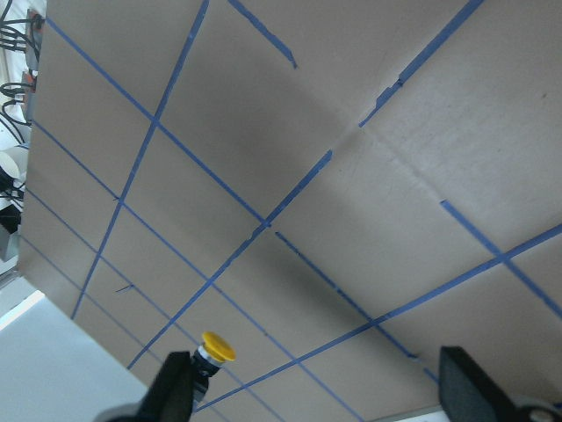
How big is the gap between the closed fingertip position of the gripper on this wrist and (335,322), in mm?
574

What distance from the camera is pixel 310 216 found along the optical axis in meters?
0.61

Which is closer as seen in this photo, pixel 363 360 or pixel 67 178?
pixel 363 360

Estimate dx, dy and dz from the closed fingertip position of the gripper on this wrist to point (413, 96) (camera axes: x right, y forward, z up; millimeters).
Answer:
(130, 286, 183)

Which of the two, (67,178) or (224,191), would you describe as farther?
(67,178)

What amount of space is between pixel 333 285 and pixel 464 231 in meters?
0.23

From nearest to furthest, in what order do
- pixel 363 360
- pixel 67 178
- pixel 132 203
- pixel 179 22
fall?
pixel 179 22 → pixel 363 360 → pixel 132 203 → pixel 67 178

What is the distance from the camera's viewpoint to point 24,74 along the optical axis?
0.82 meters

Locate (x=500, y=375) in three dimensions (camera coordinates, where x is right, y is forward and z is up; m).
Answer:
(0.322, 0.602, -0.244)

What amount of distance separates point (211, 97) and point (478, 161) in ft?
1.17

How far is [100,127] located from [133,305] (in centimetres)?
50.7

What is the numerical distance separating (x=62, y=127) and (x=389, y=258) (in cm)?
64.2

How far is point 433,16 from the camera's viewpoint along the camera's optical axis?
0.40 m

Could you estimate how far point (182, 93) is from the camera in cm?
59.5

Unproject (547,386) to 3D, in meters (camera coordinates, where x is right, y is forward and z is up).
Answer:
(0.374, 0.572, -0.248)

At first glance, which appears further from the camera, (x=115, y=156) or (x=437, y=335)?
(x=115, y=156)

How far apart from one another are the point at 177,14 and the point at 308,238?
14.21 inches

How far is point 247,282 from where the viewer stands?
76.9 cm

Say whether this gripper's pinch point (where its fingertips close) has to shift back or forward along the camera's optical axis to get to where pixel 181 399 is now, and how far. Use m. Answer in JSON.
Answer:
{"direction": "back", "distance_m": 0.030}

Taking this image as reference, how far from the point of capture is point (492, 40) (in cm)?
38.4

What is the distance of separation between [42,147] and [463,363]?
92.0 cm

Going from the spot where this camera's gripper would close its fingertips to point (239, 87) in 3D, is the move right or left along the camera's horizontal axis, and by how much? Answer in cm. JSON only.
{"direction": "left", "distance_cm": 7.0}

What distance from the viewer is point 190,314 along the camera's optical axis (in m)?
0.93

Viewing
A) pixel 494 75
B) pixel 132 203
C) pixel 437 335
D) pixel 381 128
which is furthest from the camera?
pixel 132 203

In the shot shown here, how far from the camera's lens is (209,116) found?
1.948 feet

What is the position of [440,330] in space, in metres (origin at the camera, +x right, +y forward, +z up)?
(0.235, 0.610, -0.178)

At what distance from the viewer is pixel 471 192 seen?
474 millimetres
